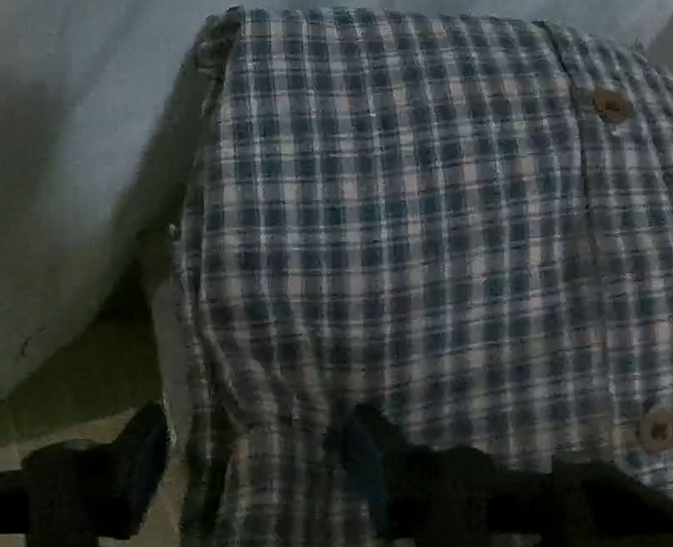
1. Depth reading at the spot at pixel 229,9? Answer in centimetres. Round it. Format: JSON
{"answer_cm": 23}
2. Distance between the spot at pixel 556,2 and the spot at pixel 134,324 please
Answer in centimetres. Round it. Format: JSON
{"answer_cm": 35}
3. Please tell me the depth of the spot at pixel 368,236 as seen from the camera. Answer in centimetres. Round it. Format: JSON
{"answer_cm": 19}
4. So how far away from us is the spot at pixel 134,324 in this picture? Answer in centimetres. Round it. Format: JSON
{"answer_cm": 42}
5. Do you think the spot at pixel 302,159 or the spot at pixel 556,2 is closer to the camera? Format: JSON
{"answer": "spot at pixel 302,159"}
6. What distance separates the spot at pixel 500,255 from the camera? Answer in centimetres. Round it. Format: JSON
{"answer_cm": 19}
